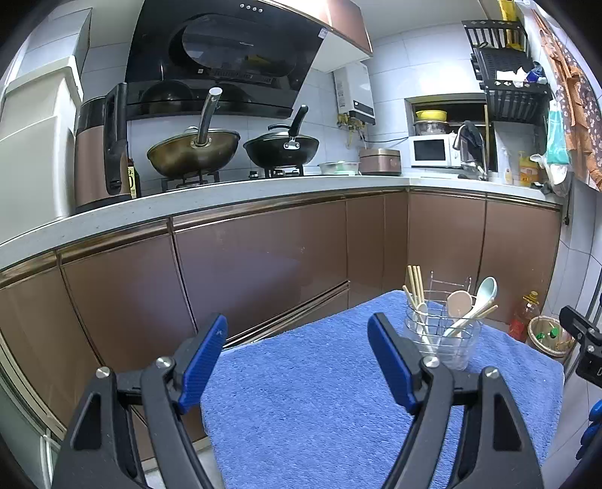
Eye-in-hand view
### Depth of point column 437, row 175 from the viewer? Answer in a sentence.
The depth is 55.2 inches.

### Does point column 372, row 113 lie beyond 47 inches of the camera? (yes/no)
Yes.

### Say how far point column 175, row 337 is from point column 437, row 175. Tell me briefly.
Around 70.3 inches.

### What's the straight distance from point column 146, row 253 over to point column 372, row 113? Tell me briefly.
70.9 inches

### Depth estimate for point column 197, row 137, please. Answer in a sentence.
That's 20.5 inches.

